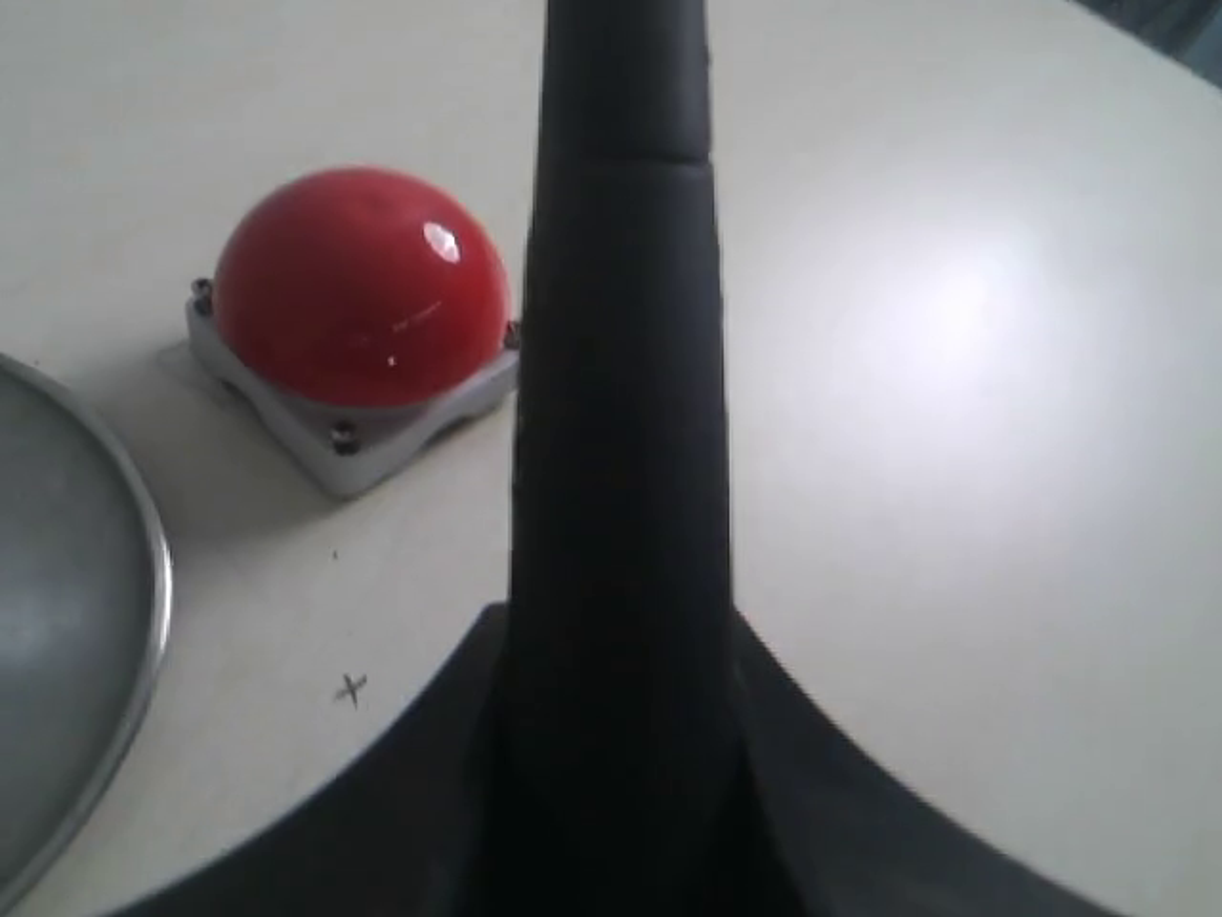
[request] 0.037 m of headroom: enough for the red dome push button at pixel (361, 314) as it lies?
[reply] No
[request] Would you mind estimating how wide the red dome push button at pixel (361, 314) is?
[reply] Roughly 0.092 m.
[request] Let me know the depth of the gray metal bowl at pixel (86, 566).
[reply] Roughly 0.263 m.
